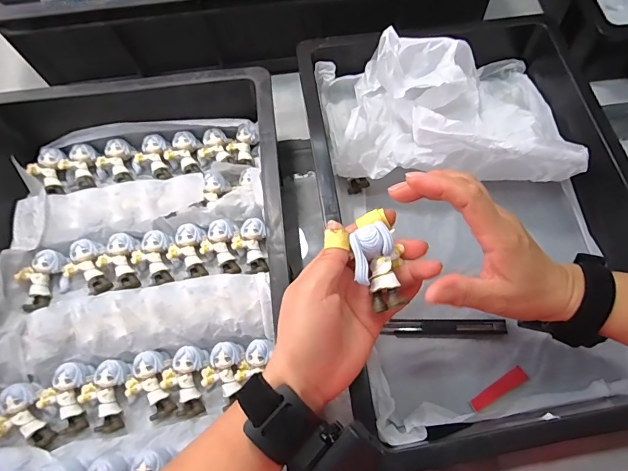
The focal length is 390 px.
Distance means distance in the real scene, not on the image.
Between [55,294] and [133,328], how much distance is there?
0.110 m

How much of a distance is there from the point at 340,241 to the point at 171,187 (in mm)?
266

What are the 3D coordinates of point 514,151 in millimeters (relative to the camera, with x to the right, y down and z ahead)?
(199, -83, 370)

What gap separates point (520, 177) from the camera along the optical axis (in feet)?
1.368

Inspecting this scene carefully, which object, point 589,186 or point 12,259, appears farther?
point 12,259

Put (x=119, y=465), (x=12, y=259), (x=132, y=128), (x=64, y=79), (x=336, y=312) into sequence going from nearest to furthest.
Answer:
(x=336, y=312) → (x=119, y=465) → (x=12, y=259) → (x=132, y=128) → (x=64, y=79)

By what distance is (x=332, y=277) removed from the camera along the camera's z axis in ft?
0.845

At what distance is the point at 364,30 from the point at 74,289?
0.467 meters

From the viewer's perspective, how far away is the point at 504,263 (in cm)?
24.7

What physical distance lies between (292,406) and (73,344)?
28.5 centimetres

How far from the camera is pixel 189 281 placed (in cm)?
40.9

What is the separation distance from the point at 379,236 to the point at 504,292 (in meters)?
0.092

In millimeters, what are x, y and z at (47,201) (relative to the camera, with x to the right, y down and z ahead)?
(-285, -35, 463)

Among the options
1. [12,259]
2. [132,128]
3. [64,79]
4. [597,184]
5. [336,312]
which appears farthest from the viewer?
[64,79]

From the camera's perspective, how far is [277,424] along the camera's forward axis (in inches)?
8.99

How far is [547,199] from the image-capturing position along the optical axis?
430mm

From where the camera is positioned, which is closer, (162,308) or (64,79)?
(162,308)

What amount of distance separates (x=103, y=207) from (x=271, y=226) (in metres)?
0.212

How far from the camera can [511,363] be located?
36.9 cm

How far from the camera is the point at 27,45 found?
0.534m

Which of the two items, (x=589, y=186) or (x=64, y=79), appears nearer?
(x=589, y=186)

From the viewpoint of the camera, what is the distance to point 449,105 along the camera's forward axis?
0.458 metres

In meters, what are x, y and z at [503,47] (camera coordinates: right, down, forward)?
(0.251, -0.245, 0.500)
